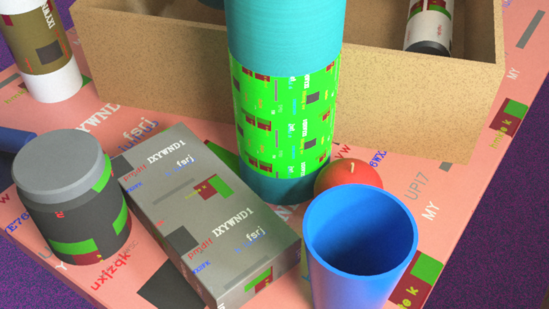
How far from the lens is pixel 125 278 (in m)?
0.45

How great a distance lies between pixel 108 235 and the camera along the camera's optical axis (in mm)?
436

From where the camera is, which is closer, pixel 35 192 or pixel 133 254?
pixel 35 192

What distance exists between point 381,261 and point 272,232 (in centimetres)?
8.9

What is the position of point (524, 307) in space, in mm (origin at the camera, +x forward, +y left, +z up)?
(1184, -562, -343)

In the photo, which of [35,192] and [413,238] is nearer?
[413,238]

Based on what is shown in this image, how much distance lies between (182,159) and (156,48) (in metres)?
0.12

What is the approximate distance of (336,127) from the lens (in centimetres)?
53.2

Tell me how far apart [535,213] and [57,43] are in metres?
1.23

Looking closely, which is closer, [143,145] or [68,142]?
[68,142]

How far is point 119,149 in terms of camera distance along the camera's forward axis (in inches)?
21.47

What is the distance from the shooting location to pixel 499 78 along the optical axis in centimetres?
44.2

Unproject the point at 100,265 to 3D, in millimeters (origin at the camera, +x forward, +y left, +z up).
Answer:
(455, 150, -95)

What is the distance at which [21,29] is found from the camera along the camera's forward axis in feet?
1.71

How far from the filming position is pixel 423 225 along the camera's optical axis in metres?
0.48

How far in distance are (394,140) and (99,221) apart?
0.943ft

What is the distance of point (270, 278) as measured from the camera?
0.43 metres
